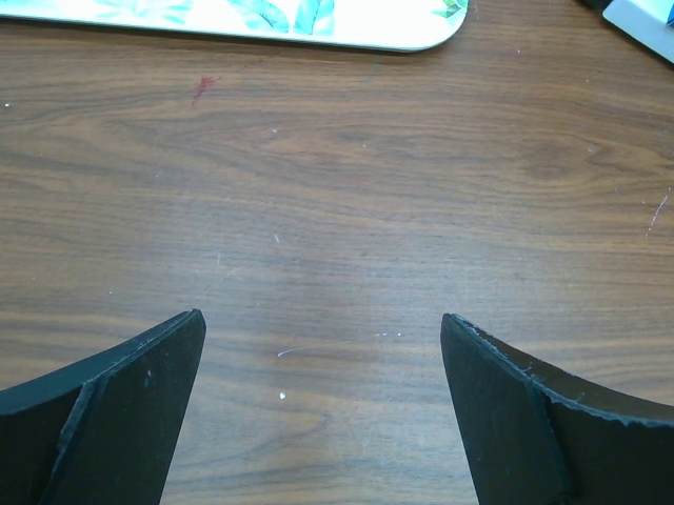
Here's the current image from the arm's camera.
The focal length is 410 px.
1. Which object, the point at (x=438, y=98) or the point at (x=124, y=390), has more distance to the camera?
The point at (x=438, y=98)
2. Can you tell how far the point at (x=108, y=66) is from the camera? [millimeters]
295 mm
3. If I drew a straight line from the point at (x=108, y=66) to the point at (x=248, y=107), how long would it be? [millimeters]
106 mm
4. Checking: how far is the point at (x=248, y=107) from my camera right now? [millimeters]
296 mm
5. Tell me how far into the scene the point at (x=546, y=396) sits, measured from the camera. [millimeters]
77 mm
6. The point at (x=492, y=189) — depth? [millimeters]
296 mm
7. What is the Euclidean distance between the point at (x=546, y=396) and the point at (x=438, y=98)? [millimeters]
274 mm
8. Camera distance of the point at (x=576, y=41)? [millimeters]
323 mm
